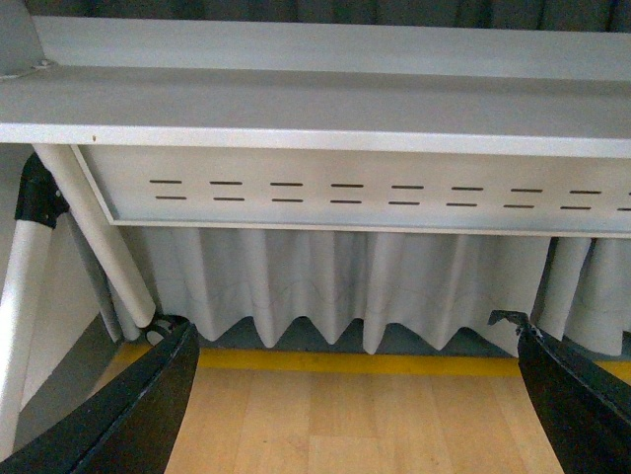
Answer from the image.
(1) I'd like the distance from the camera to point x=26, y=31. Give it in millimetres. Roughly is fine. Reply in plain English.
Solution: It's roughly 516 millimetres from the lens.
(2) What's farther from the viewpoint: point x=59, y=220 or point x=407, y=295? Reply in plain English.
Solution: Point x=407, y=295 is farther.
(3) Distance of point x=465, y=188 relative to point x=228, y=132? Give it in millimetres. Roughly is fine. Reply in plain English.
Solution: 368 millimetres
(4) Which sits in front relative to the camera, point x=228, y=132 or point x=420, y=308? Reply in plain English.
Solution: Point x=228, y=132, it seems.
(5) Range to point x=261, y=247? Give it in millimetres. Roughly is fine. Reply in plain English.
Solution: That's 697 millimetres.
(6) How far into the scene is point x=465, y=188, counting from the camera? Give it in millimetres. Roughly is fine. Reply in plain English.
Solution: Somewhere near 590 millimetres.
